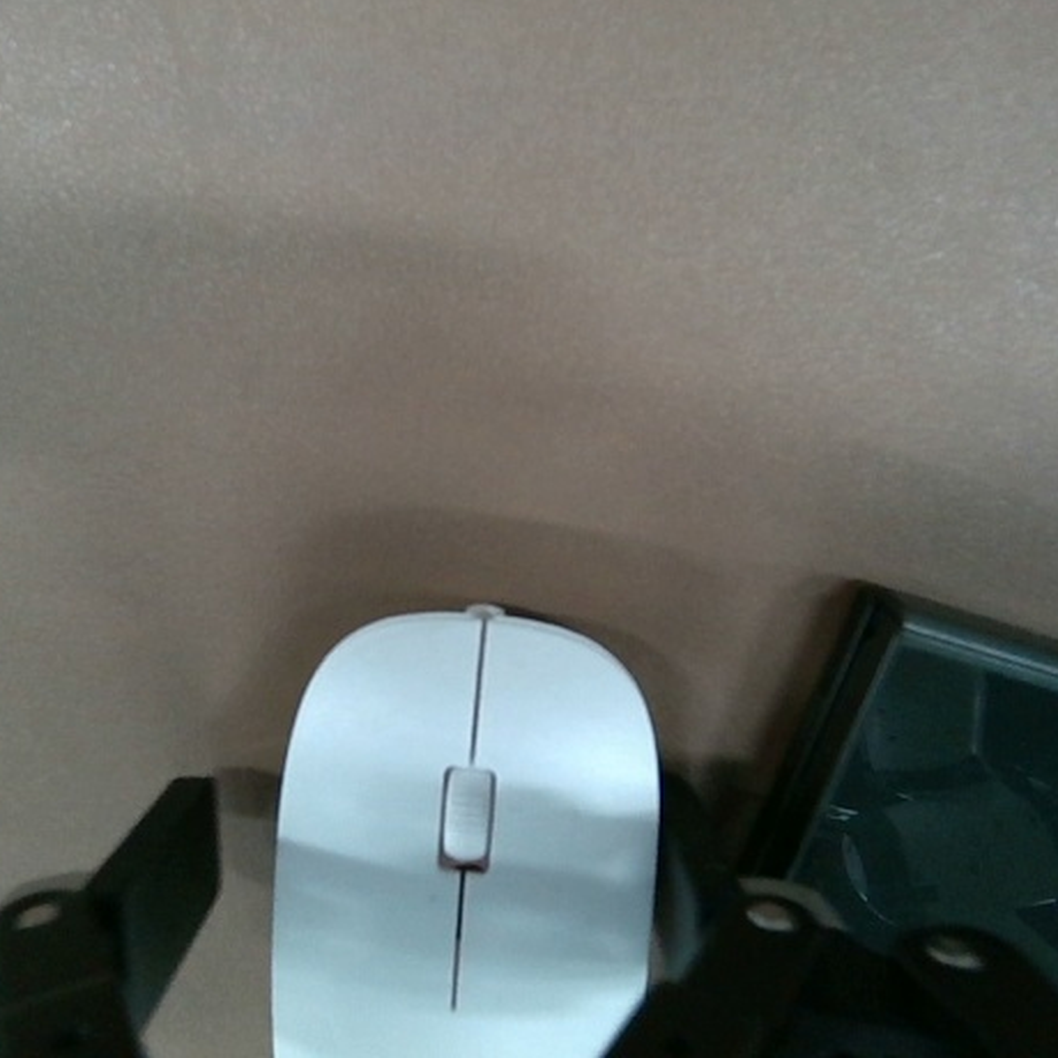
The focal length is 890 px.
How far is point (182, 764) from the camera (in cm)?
14.8
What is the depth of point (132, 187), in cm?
12.6
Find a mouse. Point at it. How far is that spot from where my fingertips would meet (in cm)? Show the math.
Where the fingertips would meet: pixel (432, 852), depth ≈ 16.4 cm
Mouse: pixel (468, 815), depth ≈ 12.0 cm
Forward = object depth - fingertip depth = 12.0 - 16.4 = -4.4 cm
Right of the fingertips ≈ 0.8 cm
Down from the fingertips ≈ -2.2 cm
Straight-line distance = √(forward² + right² + down²) = √((-4.4)² + 0.8² + (-2.2)²) = 5.0 cm
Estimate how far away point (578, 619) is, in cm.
13.6
